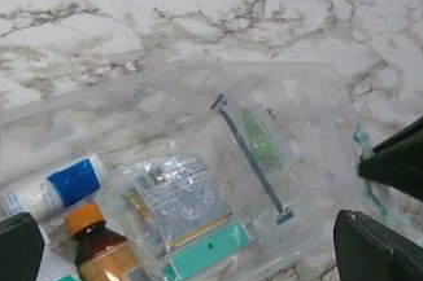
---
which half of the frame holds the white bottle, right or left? left
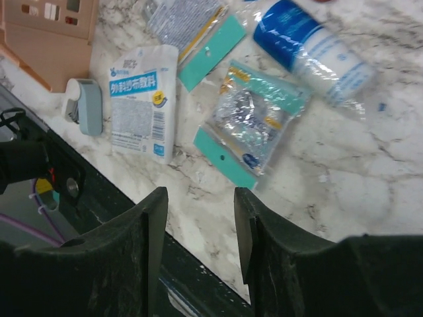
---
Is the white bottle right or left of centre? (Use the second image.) right
